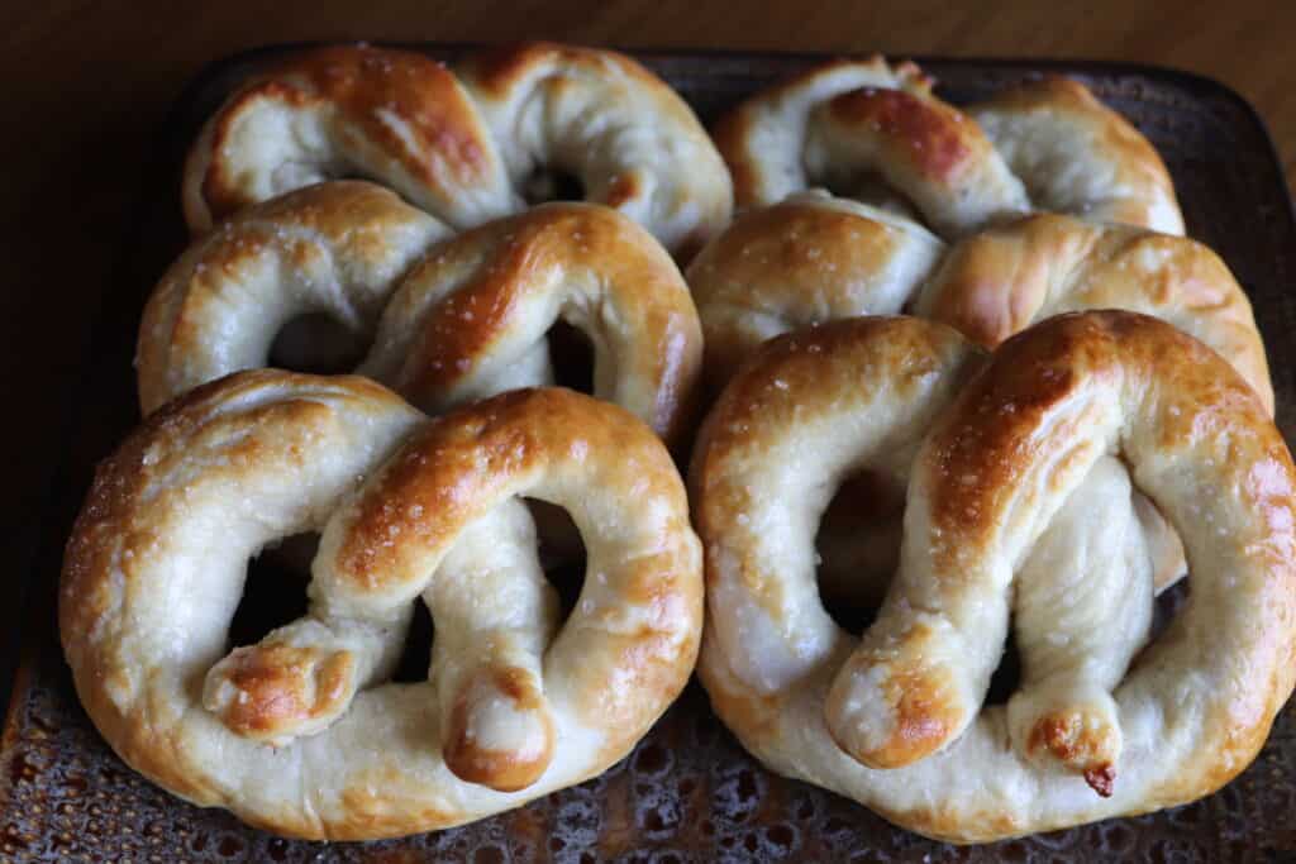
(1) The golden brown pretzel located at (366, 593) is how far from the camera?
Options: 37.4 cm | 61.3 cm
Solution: 37.4 cm
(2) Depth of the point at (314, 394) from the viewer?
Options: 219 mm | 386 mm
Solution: 386 mm
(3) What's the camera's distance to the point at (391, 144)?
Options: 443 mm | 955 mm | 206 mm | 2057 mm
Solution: 443 mm
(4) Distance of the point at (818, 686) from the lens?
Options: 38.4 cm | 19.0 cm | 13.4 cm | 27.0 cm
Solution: 38.4 cm
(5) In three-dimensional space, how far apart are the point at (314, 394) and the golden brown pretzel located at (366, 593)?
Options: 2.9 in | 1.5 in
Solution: 1.5 in
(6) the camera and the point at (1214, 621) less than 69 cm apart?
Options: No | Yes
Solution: Yes
